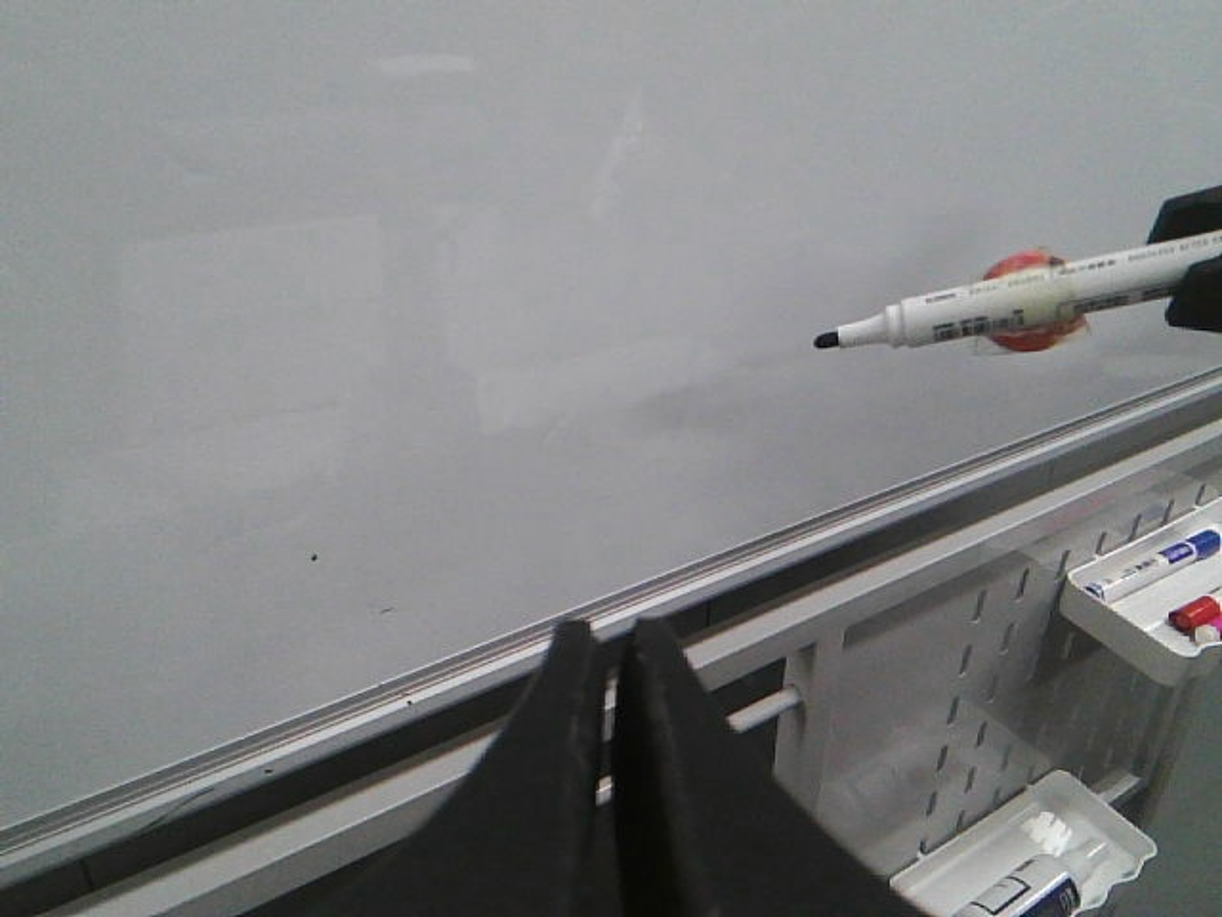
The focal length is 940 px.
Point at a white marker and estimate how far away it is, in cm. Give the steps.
Position in the image: (1033, 297)
Edge pixels: (1015, 273), (1026, 327)
Size in the image = √((1026 - 1015)² + (327 - 273)²) = 55 px
Actual size ≈ 1.5 cm
Depth = focal length × actual size / size in the image = 940 × 1.5 / 55 = 25.6 cm
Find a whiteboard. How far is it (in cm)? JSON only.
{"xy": [413, 314], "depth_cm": 27.9}
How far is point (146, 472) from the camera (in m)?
0.256
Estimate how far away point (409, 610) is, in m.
0.321
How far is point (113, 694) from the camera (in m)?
0.277
